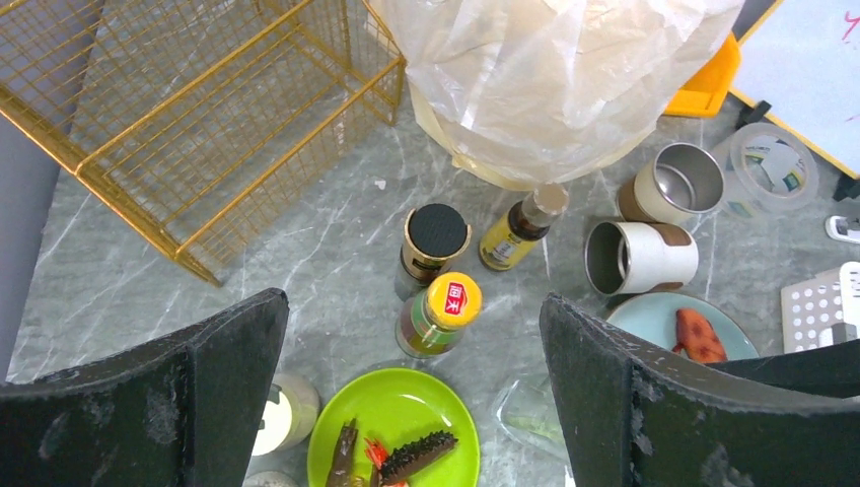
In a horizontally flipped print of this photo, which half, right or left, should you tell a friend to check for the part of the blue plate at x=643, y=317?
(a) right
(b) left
b
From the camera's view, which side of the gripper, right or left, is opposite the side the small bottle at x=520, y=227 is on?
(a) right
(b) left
b
